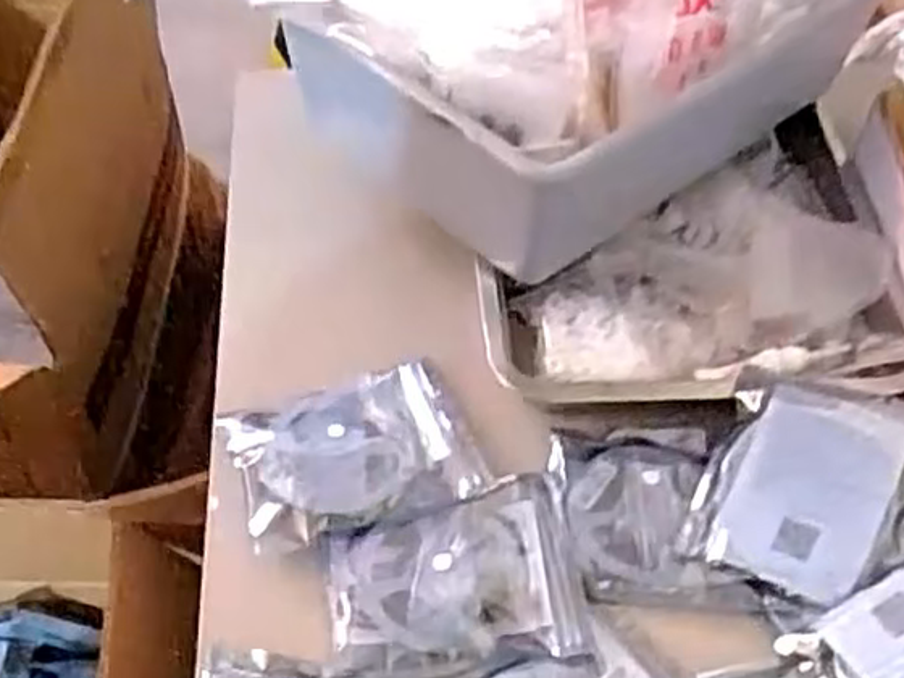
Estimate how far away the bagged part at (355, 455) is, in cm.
66.5
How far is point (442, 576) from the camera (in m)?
0.613
